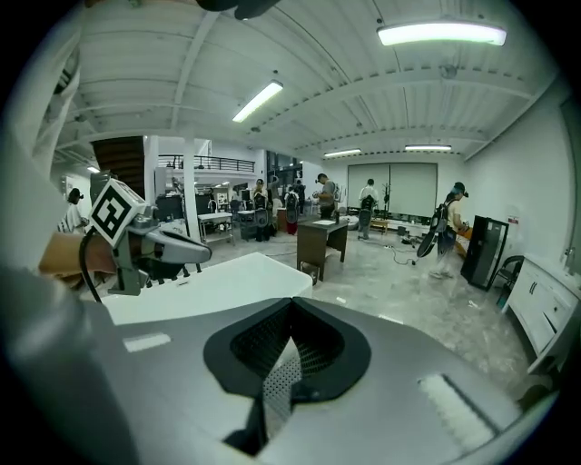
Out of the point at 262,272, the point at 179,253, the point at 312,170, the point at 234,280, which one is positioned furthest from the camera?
the point at 312,170

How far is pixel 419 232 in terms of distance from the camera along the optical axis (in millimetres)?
3571

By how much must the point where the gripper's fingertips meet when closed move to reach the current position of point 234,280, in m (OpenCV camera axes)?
(-0.405, 0.316, 0.757)

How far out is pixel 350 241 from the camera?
137.27 inches

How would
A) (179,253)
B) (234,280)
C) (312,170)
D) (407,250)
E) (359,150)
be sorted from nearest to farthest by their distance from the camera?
(179,253) → (234,280) → (407,250) → (359,150) → (312,170)

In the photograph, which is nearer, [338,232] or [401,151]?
[338,232]

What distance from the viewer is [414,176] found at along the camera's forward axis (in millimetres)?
3475

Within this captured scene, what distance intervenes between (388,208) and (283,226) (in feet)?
12.545

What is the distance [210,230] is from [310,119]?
3485mm

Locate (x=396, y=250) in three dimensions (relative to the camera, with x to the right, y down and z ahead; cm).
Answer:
(239.6, 53.8, 271.3)

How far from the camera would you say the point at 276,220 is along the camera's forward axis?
4.258 m

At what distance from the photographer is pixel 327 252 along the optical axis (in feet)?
7.341

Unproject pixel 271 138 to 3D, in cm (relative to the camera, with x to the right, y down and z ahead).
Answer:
(-62.6, -252.4, 342.5)

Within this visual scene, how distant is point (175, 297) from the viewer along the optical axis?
64.2 centimetres

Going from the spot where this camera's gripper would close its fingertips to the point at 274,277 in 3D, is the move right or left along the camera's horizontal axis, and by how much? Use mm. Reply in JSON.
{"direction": "left", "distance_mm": 129}

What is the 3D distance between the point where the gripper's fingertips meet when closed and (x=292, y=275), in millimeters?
884

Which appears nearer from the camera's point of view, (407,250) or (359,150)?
(407,250)

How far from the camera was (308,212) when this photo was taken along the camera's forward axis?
5326 millimetres

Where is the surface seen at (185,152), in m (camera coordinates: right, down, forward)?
(-2.242, -1.558, 2.149)

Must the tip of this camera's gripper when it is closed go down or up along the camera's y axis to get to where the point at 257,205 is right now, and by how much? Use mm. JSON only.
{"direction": "up", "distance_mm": 577}

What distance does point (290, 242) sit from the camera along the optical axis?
330.3cm

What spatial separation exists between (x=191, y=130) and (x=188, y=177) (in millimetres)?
1046

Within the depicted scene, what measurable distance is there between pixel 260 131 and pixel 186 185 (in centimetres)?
187.2

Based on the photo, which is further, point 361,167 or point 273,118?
point 361,167

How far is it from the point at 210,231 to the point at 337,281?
306.2cm

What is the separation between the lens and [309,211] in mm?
5304

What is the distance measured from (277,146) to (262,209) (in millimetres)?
2087
